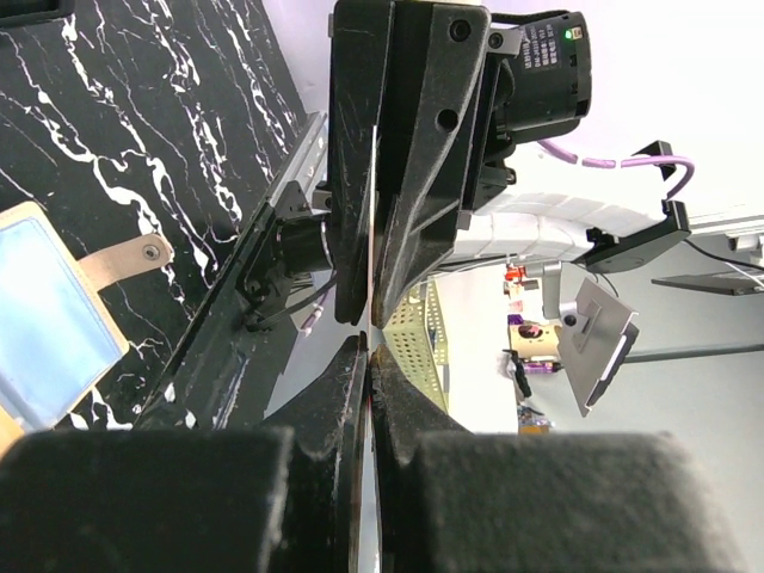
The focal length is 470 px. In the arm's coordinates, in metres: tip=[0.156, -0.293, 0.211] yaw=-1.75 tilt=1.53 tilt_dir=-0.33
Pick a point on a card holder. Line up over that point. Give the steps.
Card holder: pixel (62, 340)
Where the gripper would land: left of the picture
Offset right in the picture: about 0.038 m
Offset up in the picture: about 0.044 m
Picture right, in the arm's axes = (cos(yaw), sin(yaw)) = (cos(-1.75), sin(-1.75)) = (-0.178, -0.984)
Picture up, in the arm's axes = (-sin(yaw), cos(yaw)) = (0.984, -0.178)
Move = offset right * picture right + offset up * picture up = 0.038 * (-0.178, -0.984) + 0.044 * (0.984, -0.178) = (0.037, -0.045) m
Target = tip + move = (0.156, -0.293) + (0.037, -0.045) = (0.193, -0.338) m
Distance to move = sqrt(0.037^2 + (-0.045)^2) = 0.058 m
Already lined up (within 0.02 m)? 0.058 >= 0.02, so no
